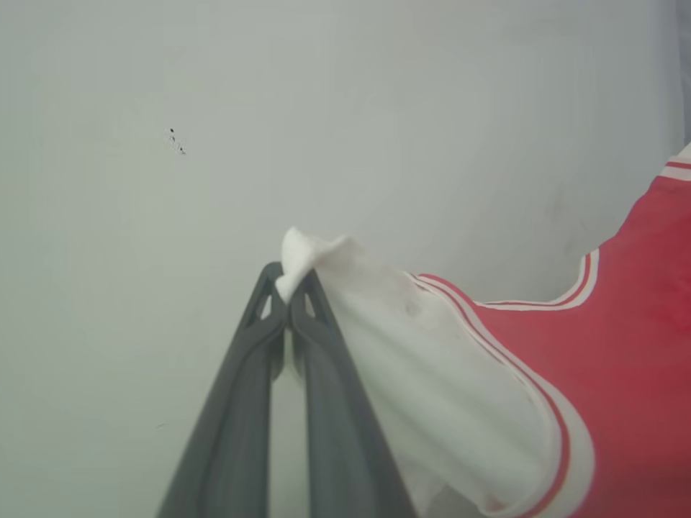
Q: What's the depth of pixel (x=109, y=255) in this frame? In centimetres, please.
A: 41.1 centimetres.
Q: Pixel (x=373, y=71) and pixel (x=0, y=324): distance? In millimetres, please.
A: 604 millimetres.
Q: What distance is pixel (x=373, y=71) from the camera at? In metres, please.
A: 0.509 metres.
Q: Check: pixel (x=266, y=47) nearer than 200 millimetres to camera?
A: No.
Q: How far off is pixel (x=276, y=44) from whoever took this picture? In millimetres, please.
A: 442 millimetres.
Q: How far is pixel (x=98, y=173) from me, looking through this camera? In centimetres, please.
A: 38.8 centimetres.
